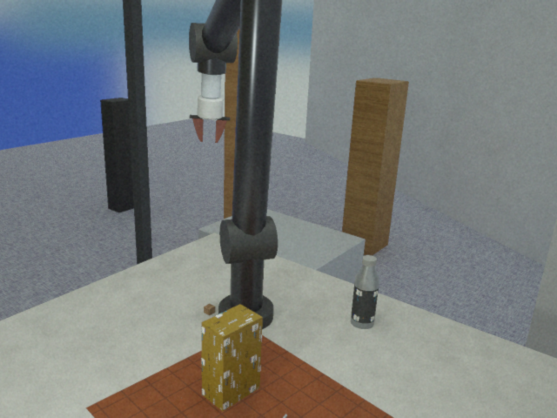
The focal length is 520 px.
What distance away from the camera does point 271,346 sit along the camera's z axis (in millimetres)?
1082

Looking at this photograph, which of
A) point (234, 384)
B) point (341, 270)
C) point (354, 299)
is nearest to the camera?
point (234, 384)

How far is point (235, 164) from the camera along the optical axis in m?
1.02

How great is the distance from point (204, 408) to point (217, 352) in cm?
11.6

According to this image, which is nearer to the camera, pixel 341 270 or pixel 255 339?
pixel 255 339

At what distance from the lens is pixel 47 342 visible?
1056mm

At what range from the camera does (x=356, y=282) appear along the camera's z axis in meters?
1.14

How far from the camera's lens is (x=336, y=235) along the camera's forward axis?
2.67m

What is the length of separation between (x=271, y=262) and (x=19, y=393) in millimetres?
719

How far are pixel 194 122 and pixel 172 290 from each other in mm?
441

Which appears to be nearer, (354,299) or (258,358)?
(258,358)

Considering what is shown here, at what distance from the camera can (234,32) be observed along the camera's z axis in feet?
3.78

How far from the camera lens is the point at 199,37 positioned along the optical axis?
4.041ft

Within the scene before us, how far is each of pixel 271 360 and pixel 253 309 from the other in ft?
0.44

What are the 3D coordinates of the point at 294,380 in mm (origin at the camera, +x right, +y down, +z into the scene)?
(30, 325, 981)

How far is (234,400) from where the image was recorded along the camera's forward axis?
91.1 centimetres

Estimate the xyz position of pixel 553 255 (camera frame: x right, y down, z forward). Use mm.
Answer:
(817, 138, 1554)

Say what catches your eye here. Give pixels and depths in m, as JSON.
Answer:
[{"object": "box", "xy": [231, 355], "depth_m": 0.870}, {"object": "bottle", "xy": [365, 294], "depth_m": 1.129}]
